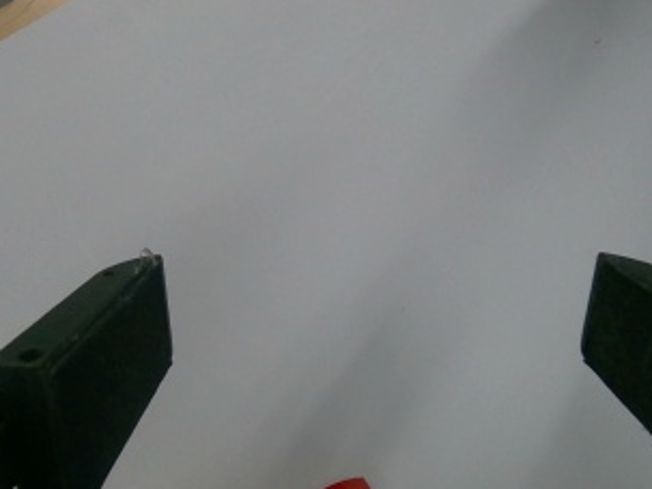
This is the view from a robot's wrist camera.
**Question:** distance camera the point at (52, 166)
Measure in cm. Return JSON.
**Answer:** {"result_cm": 25.0}

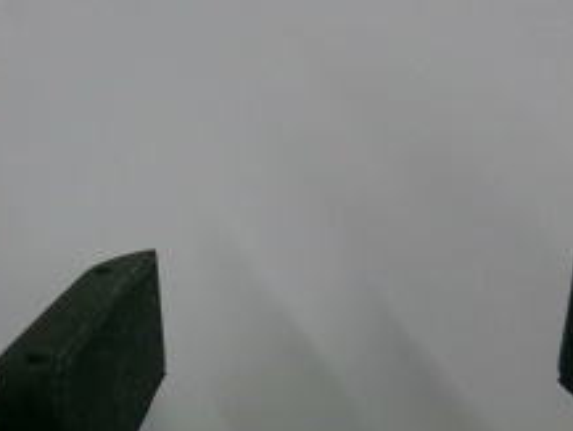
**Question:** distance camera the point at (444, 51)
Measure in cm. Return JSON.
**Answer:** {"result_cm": 18.6}

